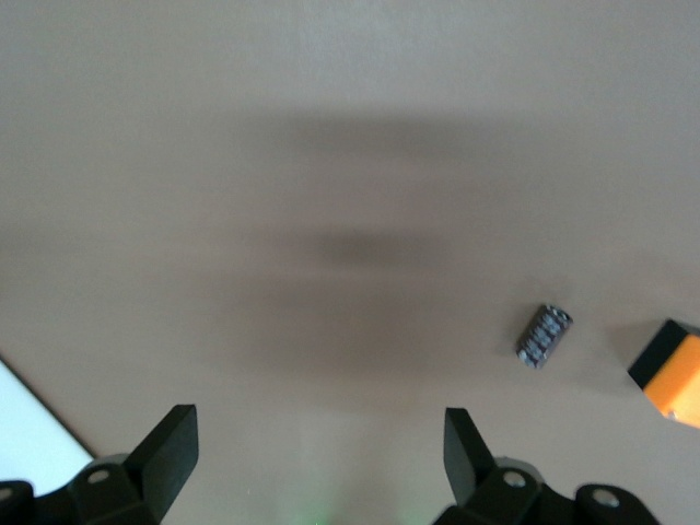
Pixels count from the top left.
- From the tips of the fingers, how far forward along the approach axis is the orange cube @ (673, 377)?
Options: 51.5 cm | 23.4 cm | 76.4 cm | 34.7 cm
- 23.4 cm
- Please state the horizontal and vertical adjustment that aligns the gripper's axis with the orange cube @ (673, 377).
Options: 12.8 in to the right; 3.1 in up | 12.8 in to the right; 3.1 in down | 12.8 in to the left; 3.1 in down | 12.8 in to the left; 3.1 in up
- 12.8 in to the right; 3.1 in down
